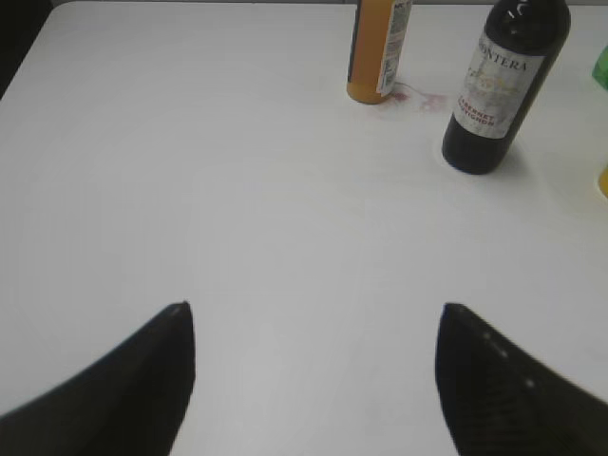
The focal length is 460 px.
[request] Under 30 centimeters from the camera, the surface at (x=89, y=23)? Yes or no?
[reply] No.
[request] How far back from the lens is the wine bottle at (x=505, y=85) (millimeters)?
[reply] 377 millimeters from the camera.
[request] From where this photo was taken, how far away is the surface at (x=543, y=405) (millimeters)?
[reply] 74 millimeters or so.
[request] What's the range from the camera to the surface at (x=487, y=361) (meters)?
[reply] Its depth is about 0.09 meters.
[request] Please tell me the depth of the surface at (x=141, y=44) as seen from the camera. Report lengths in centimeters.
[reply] 58 centimeters, roughly.
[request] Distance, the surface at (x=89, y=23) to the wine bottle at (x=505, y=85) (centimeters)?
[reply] 51 centimeters or so.
